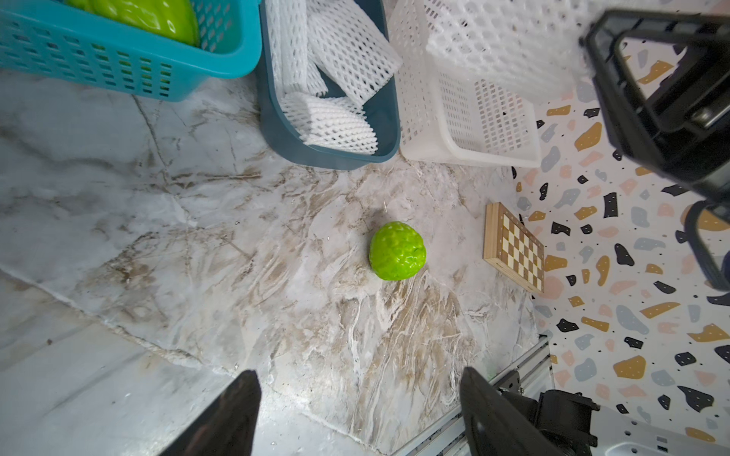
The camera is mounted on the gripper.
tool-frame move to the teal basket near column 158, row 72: 138 mm left / 103 mm up / 141 mm forward
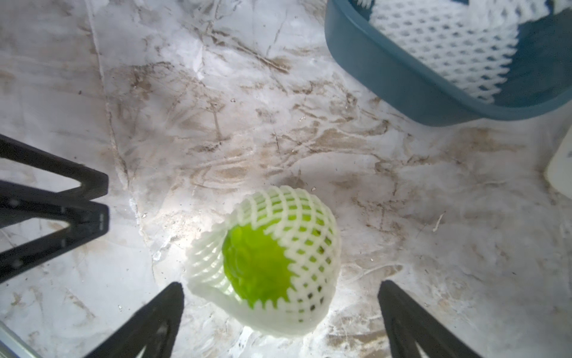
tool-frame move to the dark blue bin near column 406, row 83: 79 mm right / 81 mm up / 79 mm forward
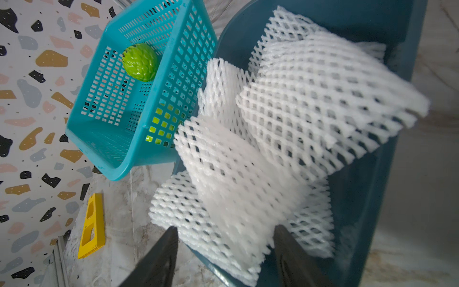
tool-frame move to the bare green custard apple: 182 mm left / 79 mm up / 309 mm forward
